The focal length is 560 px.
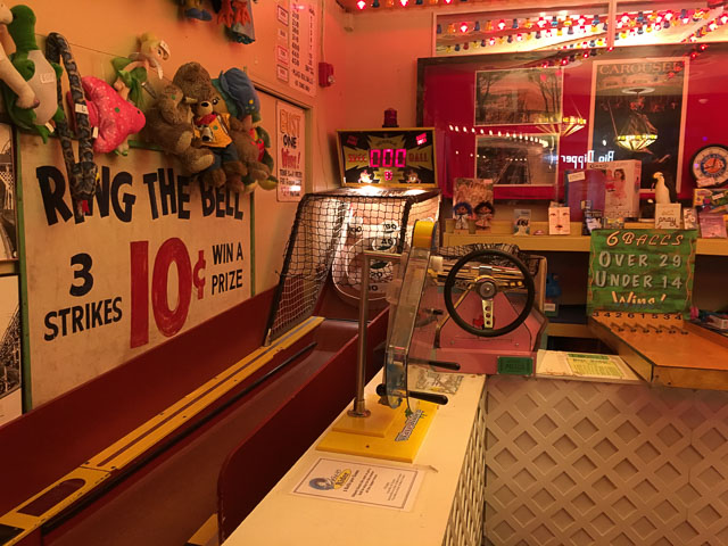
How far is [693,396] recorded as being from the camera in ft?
5.68

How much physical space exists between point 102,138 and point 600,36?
143 inches

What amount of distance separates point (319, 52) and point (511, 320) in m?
2.78

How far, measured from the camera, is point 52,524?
1.49 m

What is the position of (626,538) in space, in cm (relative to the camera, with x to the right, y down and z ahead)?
(85, 86, 180)

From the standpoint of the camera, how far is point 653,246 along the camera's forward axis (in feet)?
7.22

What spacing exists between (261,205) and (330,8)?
192cm

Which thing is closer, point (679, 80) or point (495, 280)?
point (495, 280)

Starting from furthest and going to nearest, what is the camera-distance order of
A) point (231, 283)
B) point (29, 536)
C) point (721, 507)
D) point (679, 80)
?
point (679, 80)
point (231, 283)
point (721, 507)
point (29, 536)

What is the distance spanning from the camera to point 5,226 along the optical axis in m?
1.52

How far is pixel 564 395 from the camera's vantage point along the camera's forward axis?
1.79m

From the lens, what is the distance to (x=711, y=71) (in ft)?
12.4

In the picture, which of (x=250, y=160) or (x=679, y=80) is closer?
(x=250, y=160)

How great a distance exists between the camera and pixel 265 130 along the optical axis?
304 centimetres

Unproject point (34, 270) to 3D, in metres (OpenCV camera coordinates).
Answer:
(-0.97, -0.01, 1.63)

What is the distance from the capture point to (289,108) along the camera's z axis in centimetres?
345

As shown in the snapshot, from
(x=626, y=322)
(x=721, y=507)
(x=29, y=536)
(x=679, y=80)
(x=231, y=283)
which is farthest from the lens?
(x=679, y=80)

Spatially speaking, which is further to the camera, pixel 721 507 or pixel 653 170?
pixel 653 170

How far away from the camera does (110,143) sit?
1.80m

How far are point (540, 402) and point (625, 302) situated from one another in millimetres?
739

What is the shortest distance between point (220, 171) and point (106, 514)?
4.49ft

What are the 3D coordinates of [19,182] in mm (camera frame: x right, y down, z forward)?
(-966, -254, 1563)

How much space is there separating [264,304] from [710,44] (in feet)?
11.2
